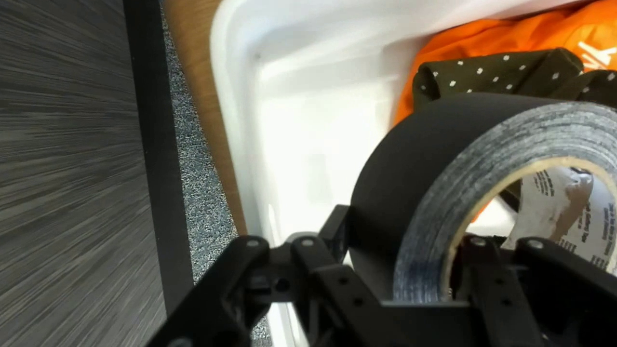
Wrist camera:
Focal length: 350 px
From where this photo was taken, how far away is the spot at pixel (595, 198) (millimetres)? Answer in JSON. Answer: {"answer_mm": 145}
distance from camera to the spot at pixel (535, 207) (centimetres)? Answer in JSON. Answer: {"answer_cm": 18}
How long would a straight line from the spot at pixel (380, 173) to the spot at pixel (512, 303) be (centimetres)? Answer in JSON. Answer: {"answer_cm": 7}
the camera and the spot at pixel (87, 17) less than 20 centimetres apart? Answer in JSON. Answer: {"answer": false}
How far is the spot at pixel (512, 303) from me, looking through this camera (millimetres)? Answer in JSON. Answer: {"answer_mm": 87}
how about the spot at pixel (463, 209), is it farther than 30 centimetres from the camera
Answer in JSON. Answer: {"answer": false}
